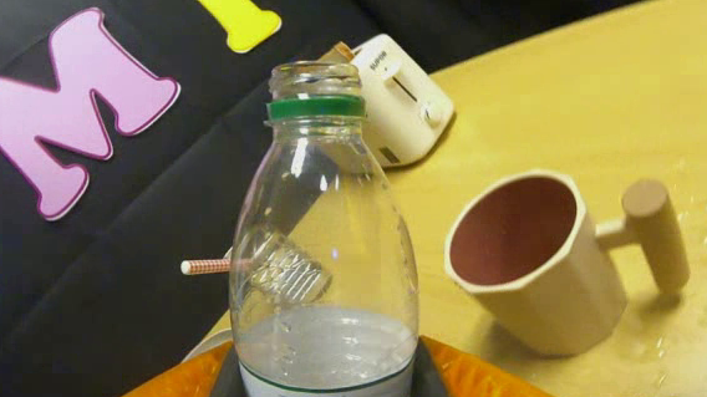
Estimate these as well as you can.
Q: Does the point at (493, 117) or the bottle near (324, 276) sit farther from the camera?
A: It's the point at (493, 117).
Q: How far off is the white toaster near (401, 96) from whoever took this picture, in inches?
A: Somewhere near 18.7 in.
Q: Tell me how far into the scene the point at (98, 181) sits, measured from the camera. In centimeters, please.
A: It's roughly 55.7 cm from the lens.
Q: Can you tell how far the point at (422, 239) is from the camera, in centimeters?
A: Maybe 40.5 cm.
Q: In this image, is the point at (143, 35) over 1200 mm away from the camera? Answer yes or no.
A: no
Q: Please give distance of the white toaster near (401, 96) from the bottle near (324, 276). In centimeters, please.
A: Around 40.9 cm, point to point.
